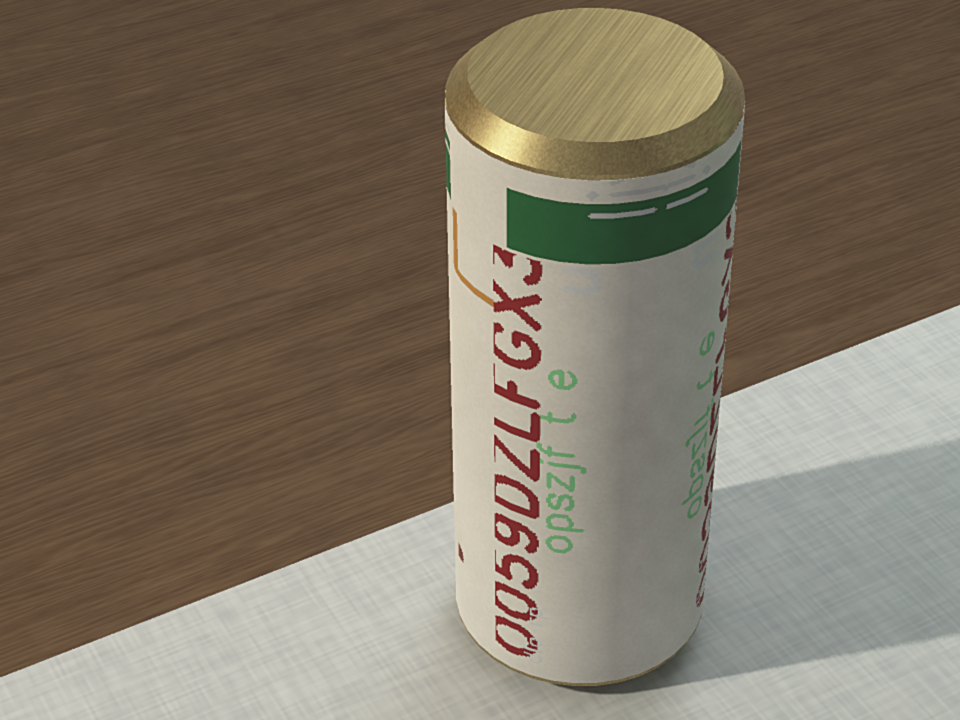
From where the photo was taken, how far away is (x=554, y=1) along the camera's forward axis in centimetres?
247.7

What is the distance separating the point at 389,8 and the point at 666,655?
2.096m

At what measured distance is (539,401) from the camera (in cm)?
38.2

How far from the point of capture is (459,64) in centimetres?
37.4

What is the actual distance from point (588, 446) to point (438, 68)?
200.6 cm

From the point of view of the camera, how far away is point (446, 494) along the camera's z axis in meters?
1.812

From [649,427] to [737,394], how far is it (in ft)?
0.405

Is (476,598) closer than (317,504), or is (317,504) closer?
(476,598)

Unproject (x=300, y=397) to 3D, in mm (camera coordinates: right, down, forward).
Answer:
(-165, 34, 1916)

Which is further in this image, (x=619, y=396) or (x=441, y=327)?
(x=441, y=327)

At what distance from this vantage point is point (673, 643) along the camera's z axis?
1.415ft

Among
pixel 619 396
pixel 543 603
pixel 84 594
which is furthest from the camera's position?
pixel 84 594

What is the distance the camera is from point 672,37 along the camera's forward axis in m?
0.376

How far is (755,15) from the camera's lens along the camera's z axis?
2447 mm

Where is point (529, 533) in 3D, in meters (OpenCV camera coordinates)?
(0.010, 0.034, 0.404)

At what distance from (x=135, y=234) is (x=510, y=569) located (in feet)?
5.736

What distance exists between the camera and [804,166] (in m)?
2.201
